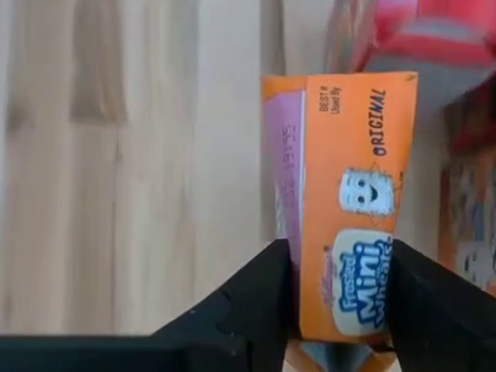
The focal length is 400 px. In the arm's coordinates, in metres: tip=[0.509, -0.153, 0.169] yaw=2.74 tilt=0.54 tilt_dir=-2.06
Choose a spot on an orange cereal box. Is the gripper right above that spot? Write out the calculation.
Orange cereal box: pixel (342, 212)
Where the gripper would land: (334, 257)
Error right in the image ≈ -0.002 m
Error up in the image ≈ 0.010 m
Image right, in the arm's axes = (cos(yaw), sin(yaw)) = (cos(2.74), sin(2.74)) = (-0.920, 0.391)
Image up, in the arm's axes = (-sin(yaw), cos(yaw)) = (-0.391, -0.920)
Move = error right * image right + error up * image up = -0.002 * (-0.920, 0.391) + 0.010 * (-0.391, -0.920) = (-0.002, -0.010) m
Target = tip + move = (0.509, -0.153) + (-0.002, -0.010) = (0.507, -0.163) m
Distance to move = sqrt((-0.002)^2 + (-0.010)^2) = 0.010 m
Lined up (within 0.02 m)? 0.010 < 0.02, so yes
